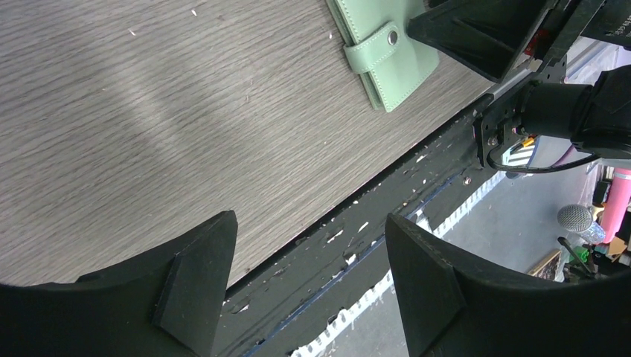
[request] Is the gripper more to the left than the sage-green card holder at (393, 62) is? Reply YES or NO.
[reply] YES
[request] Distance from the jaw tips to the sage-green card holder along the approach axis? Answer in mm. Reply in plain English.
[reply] Looks like 146 mm.
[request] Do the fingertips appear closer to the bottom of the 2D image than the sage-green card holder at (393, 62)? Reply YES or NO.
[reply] YES.
